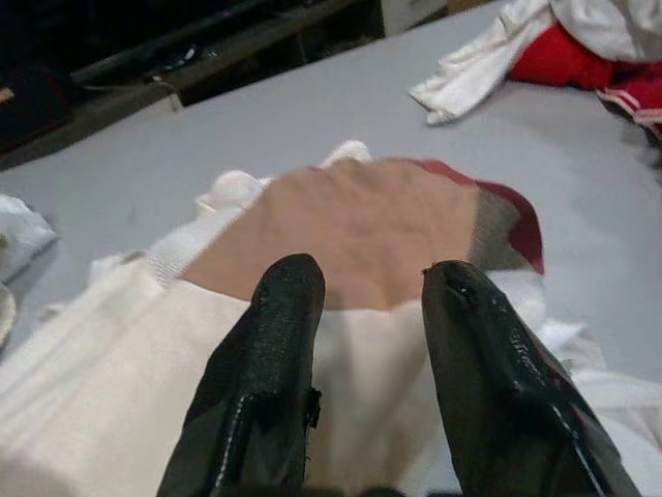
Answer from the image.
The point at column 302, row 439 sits 67 millimetres from the camera.
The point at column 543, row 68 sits 371 millimetres from the camera.
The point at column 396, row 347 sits 119 millimetres from the camera.
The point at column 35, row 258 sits 361 millimetres from the camera.
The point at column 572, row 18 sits 345 millimetres from the camera.
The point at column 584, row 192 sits 252 millimetres from the camera.
